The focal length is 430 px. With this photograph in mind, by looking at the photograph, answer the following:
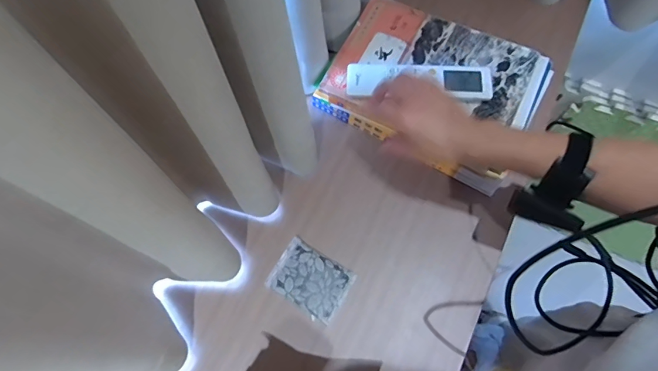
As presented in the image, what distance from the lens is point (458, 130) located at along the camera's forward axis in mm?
460

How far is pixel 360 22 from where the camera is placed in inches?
25.57

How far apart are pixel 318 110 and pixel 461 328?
1.212ft

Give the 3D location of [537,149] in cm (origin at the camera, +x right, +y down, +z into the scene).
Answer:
(20.8, -3.6, 42.9)

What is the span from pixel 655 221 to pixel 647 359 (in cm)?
20.7

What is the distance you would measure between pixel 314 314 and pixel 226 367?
0.426 ft

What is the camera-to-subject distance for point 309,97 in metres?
0.661

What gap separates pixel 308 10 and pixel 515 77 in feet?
0.974

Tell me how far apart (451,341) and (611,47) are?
2.137 ft

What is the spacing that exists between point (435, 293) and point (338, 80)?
317 mm

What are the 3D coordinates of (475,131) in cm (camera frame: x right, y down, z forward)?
(15.4, -5.6, 45.2)

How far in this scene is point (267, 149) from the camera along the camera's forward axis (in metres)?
0.583

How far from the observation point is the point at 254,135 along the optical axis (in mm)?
560

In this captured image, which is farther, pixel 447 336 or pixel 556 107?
pixel 556 107

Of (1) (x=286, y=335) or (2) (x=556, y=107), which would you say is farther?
(2) (x=556, y=107)

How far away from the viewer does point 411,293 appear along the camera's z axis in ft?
1.898

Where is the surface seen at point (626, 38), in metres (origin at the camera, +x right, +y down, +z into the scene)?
(0.537, -0.266, 0.778)

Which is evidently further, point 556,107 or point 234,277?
point 556,107

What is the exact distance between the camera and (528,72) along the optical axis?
59.3 centimetres

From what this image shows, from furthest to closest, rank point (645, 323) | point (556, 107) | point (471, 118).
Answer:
point (556, 107), point (471, 118), point (645, 323)

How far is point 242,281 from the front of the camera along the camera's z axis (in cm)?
58.2

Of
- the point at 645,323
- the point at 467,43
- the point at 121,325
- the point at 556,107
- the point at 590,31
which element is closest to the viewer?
the point at 645,323

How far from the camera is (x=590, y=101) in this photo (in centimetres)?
91.6
